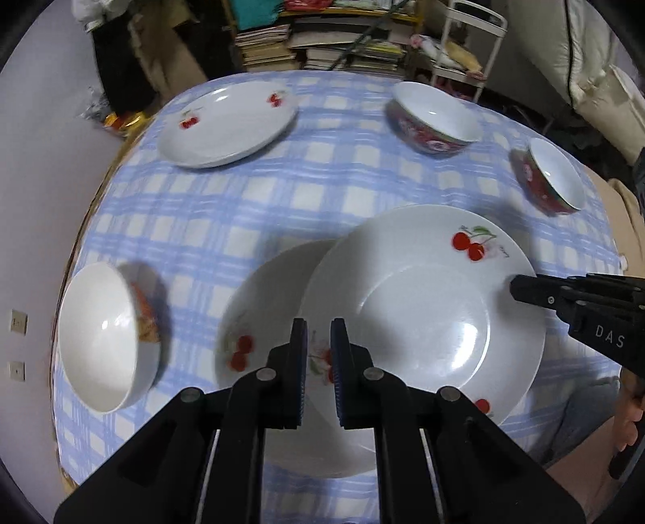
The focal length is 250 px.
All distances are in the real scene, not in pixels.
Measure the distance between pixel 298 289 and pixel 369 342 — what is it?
0.068 meters

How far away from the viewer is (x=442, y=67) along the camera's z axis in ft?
1.751

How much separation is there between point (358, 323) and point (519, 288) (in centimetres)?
12.1

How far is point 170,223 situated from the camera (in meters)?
0.227

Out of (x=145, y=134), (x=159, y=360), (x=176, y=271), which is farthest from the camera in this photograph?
(x=145, y=134)

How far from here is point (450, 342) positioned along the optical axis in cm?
15.6

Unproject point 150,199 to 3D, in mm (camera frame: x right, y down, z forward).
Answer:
(-201, -75, 242)

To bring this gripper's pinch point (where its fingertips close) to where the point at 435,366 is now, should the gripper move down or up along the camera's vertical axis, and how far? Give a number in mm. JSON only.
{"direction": "down", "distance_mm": 39}

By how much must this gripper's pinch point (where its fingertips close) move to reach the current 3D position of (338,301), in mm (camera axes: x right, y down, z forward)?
(12, -11, 18)

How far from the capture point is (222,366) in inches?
6.26

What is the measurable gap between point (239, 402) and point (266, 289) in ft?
0.392

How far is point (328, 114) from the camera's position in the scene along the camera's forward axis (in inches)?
10.74

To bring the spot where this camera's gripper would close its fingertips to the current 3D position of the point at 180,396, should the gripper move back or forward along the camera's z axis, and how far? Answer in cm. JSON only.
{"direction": "back", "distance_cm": 6.7}

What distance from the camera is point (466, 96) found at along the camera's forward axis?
2.849 feet

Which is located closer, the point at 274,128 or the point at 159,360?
the point at 159,360

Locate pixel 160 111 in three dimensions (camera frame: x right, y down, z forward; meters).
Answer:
(-0.314, -0.297, 0.349)

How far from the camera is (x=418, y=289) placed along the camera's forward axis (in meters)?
0.166

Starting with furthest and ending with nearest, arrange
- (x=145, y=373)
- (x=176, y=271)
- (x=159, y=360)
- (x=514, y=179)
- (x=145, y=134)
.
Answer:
(x=145, y=134)
(x=514, y=179)
(x=176, y=271)
(x=159, y=360)
(x=145, y=373)

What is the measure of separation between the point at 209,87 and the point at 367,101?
0.955 ft

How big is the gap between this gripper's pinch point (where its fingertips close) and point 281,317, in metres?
0.066

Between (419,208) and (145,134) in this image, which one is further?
(145,134)

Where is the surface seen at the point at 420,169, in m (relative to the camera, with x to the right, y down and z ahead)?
(0.109, -0.100, 0.240)

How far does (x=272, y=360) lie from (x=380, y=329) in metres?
0.091

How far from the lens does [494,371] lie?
0.135 metres

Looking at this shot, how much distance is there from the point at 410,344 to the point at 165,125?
1.255 feet

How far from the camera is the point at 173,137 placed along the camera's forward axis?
265mm

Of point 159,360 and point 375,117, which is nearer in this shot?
point 159,360
